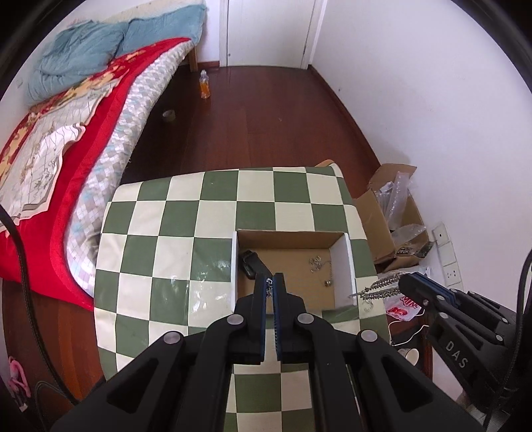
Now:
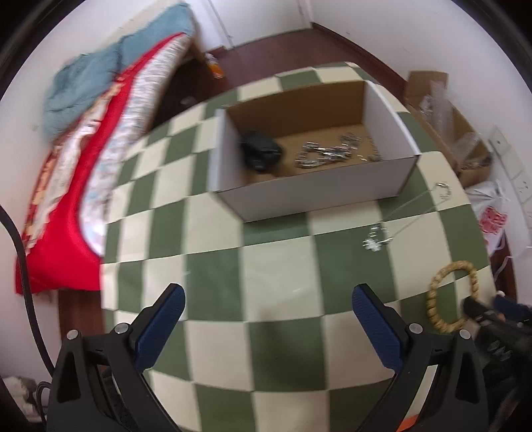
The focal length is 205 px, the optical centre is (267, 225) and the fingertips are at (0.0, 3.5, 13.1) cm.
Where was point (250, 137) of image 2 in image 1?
[250, 259]
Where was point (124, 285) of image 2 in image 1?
[125, 335]
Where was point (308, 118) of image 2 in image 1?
[292, 244]
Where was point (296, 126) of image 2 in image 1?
[282, 246]
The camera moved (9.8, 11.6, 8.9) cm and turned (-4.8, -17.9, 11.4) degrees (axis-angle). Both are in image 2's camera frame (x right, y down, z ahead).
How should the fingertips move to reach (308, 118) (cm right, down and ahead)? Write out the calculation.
Match in image 1: (292, 244)
Lens distortion: too large to triangulate
Estimated depth: about 22.5 cm
Right of the camera: about 5.1 cm
Down from the camera: about -13.3 cm
Offset = (right, down, depth) - fingertips = (5.1, -13.3, 22.5) - (0.0, 3.5, 13.1) = (5.1, -16.8, 9.4) cm
Between the fingers? no
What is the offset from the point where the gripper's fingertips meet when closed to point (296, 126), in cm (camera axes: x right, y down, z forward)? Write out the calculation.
Match in image 1: (282, 246)
Lens distortion: too large to triangulate
Estimated depth: about 23.6 cm
Right of the camera: about 3.7 cm
Down from the camera: about -12.6 cm
Offset = (right, down, depth) - fingertips = (3.7, -12.6, 23.6) - (0.0, 3.5, 13.1) = (3.7, -16.1, 10.5) cm
Between the fingers? no
